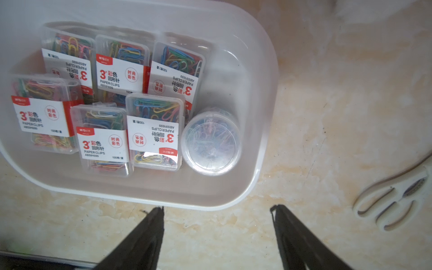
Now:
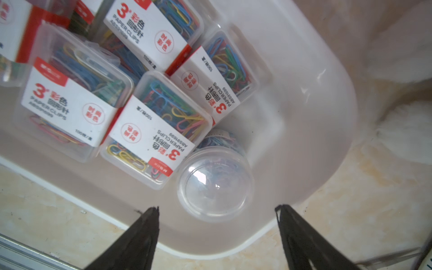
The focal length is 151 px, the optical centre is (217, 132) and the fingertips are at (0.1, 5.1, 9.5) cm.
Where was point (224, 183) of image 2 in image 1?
[216, 138]
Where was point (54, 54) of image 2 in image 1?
[84, 121]
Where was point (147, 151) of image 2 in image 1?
[154, 145]
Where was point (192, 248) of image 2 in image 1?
[225, 198]
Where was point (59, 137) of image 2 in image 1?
[109, 169]
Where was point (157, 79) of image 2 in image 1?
[135, 97]
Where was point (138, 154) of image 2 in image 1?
[151, 150]
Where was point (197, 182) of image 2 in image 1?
[197, 149]
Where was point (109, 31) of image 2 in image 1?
[103, 91]
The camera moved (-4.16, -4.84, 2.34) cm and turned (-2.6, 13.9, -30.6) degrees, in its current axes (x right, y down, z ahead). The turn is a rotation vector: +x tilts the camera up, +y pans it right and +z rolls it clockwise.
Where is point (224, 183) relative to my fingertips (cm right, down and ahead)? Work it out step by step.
Same point in image 1: (216, 138)
Lens distortion: small
With the camera's turn undone = (216, 138) rotated by (2.6, -13.9, 30.6) degrees = (179, 120)
Shift in y = 120 - 183 = -63 px
Pixels from centre = 120 - 132 = -12 px
Depth = (focal length × move down - pixels from centre × move ahead) / shift = (151 × (-4.84) - (-12) × 2.34) / (-63) = (-730.84 - (-28.08)) / (-63) = -702.76 / (-63) = 11.2 cm
Right of the camera ≈ 0.5 cm
Down from the camera ≈ 3.5 cm
From the fingertips = (right, down, depth) - fingertips = (0.5, 3.5, 11.2) - (0.1, 5.1, 9.5) = (0.4, -1.6, 1.7) cm
Between the fingers? no
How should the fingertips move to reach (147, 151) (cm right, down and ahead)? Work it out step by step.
Same point in image 1: (154, 145)
Lens distortion: small
With the camera's turn undone = (154, 145) rotated by (2.6, -13.9, 30.6) degrees = (111, 90)
Shift in y = 90 - 151 = -61 px
Pixels from centre = 90 - 132 = -42 px
Depth = (focal length × move down - pixels from centre × move ahead) / shift = (151 × (-4.84) - (-42) × 2.34) / (-61) = (-730.84 - (-98.28)) / (-61) = -632.56 / (-61) = 10.4 cm
Right of the camera = (x - centre x) × depth / focal length = (147 - 217) × 10.4 / 151 = -4.8 cm
Down from the camera = (y - centre y) × depth / focal length = (151 - 132) × 10.4 / 151 = 1.3 cm
From the fingertips = (right, down, depth) - fingertips = (-4.8, 1.3, 10.4) - (0.1, 5.1, 9.5) = (-4.9, -3.8, 0.9) cm
Between the fingers? no
